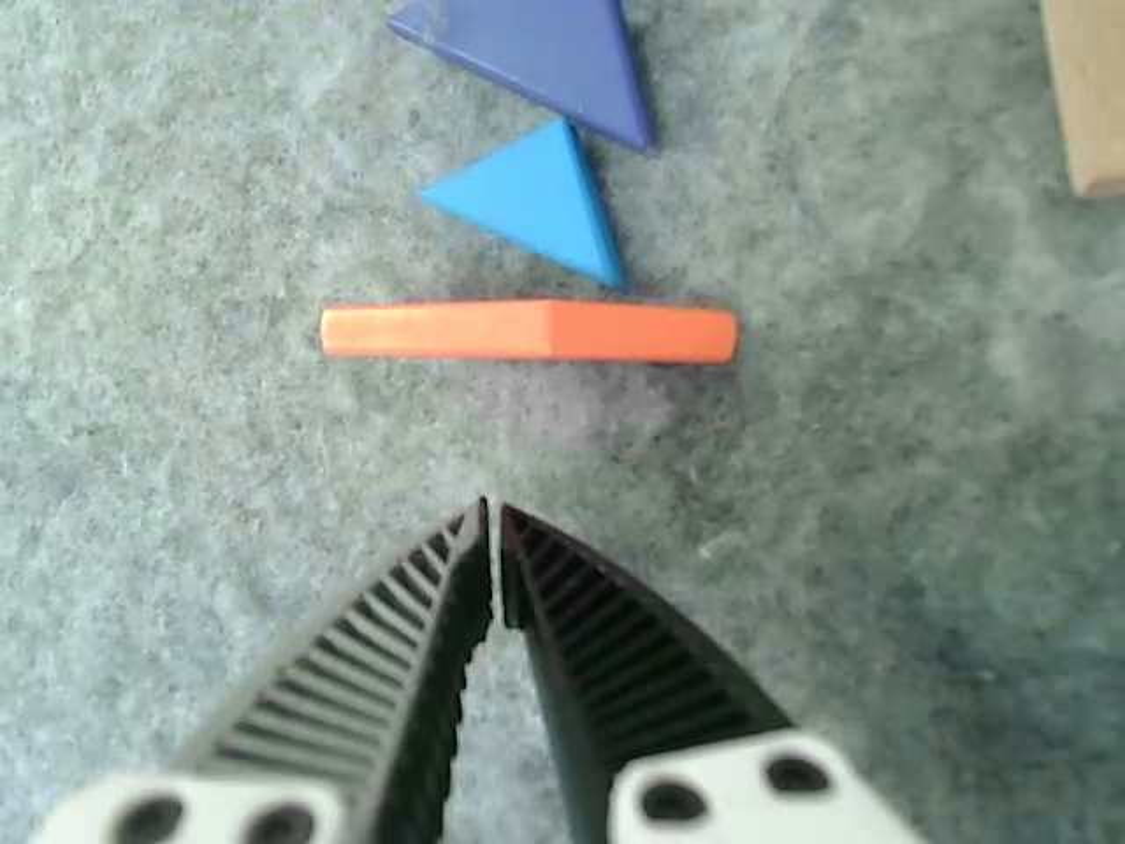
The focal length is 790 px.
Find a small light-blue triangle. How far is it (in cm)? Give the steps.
Location: (529, 196)
Opposite edges: (521, 245), (574, 128)
Apparent size = √((574 − 521)² + (245 − 128)²) = 128 px
Actual size ≈ 2.6 cm
Distance = focal length × actual size / apparent size = 790 × 2.6 / 128 = 16.0 cm
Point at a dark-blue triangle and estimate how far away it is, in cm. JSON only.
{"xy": [537, 53], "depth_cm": 16.6}
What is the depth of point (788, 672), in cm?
15.2
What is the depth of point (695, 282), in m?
0.161
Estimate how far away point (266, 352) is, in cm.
20.0
